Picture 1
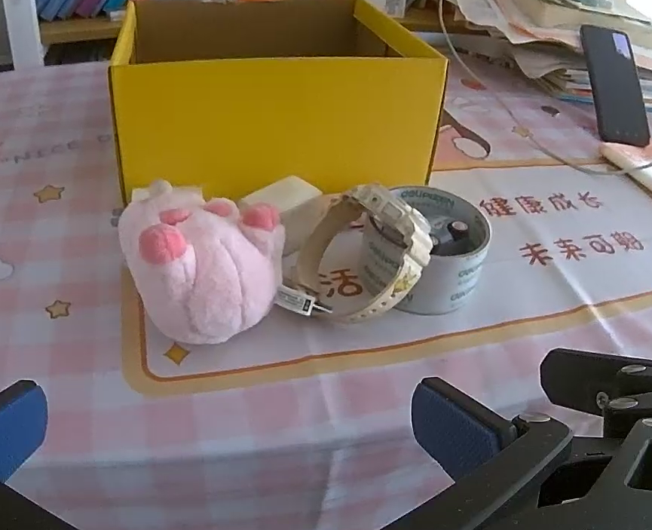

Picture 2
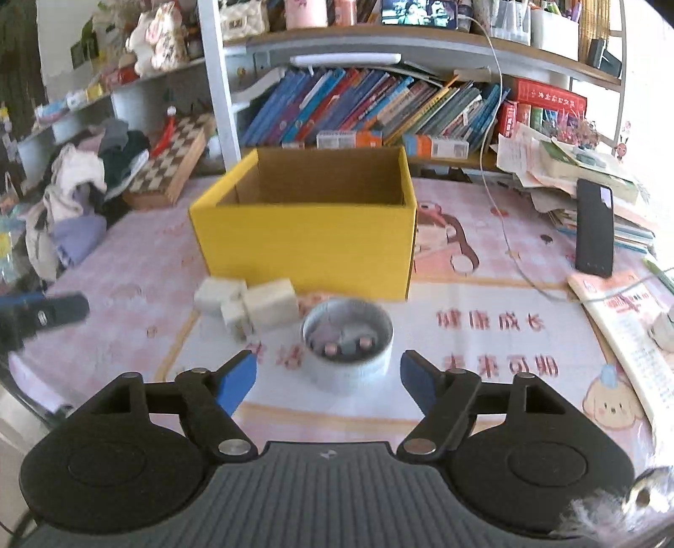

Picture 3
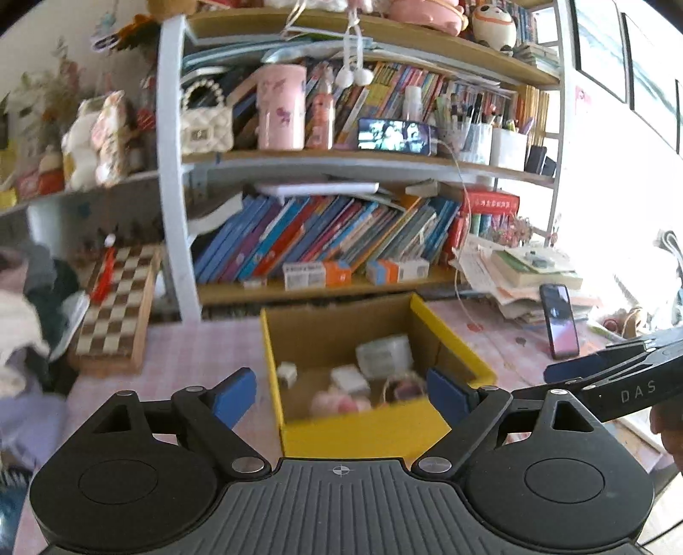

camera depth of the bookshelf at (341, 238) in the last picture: 70.0 cm
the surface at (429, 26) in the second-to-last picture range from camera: 43.1 cm
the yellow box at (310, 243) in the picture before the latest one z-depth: 31.1 cm
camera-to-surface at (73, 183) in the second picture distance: 47.4 cm
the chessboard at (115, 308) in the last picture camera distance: 46.1 cm
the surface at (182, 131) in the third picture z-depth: 46.1 cm
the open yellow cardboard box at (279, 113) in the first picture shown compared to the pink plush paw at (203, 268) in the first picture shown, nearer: the pink plush paw
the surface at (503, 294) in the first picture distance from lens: 36.4 cm
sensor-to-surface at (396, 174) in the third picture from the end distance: 42.5 cm
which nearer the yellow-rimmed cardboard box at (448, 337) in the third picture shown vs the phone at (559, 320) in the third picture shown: the yellow-rimmed cardboard box
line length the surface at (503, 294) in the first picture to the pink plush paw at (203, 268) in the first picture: 20.4 cm
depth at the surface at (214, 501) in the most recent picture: 4.7 cm
